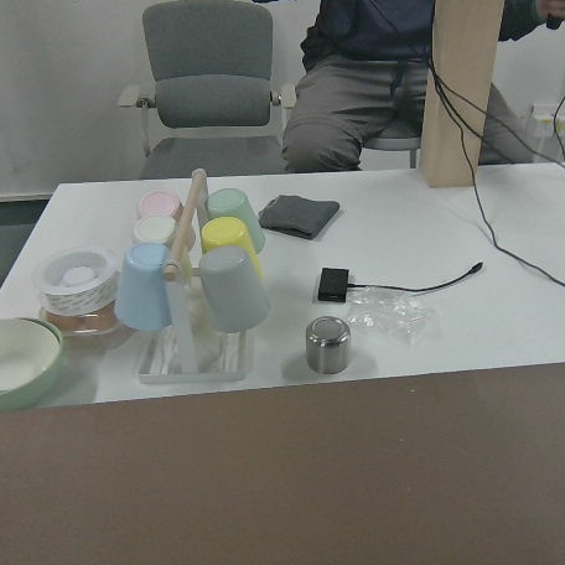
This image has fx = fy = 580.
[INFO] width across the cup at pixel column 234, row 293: 2.4 in.
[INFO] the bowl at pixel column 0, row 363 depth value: 26.9 in.
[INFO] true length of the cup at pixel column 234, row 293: 3.9 in.
